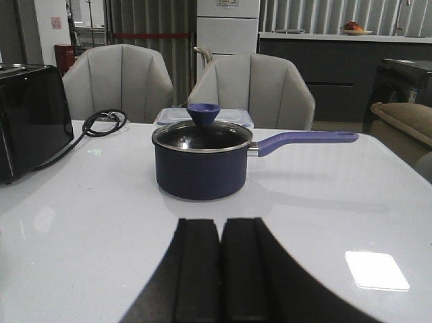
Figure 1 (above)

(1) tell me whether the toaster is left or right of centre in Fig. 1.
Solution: left
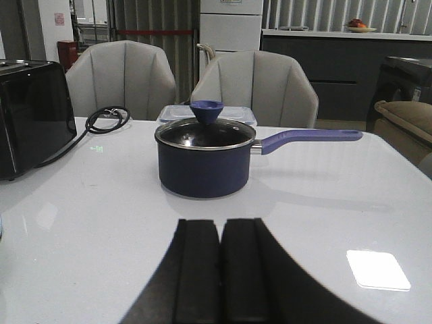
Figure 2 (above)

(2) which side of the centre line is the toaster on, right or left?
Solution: left
